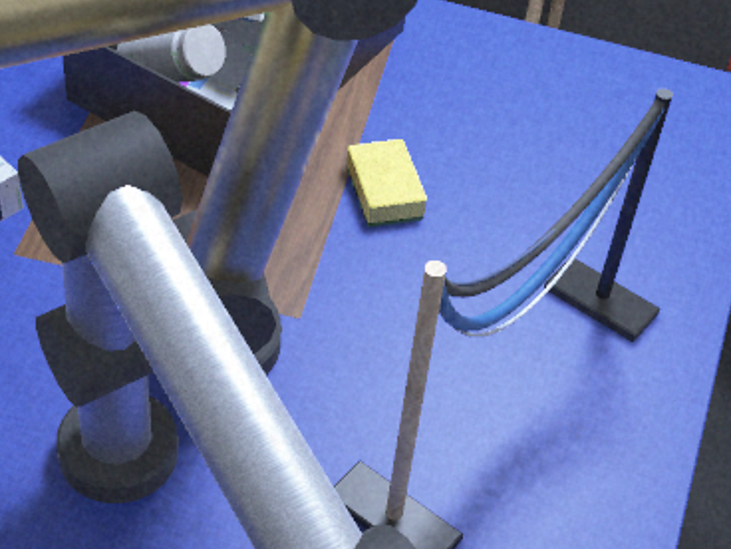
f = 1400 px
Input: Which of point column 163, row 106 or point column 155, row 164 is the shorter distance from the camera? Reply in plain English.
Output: Point column 155, row 164 is closer to the camera.
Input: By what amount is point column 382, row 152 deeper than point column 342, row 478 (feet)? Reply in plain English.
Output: About 0.9ft.
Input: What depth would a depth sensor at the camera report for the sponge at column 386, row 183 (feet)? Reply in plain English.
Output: 5.4ft from the camera.
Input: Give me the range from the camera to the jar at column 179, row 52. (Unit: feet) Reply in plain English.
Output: Its depth is about 5.3ft.
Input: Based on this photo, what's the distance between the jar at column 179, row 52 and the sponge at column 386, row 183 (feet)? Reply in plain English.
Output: About 0.9ft.
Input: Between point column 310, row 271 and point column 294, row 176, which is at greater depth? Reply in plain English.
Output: Point column 310, row 271, I'd say.
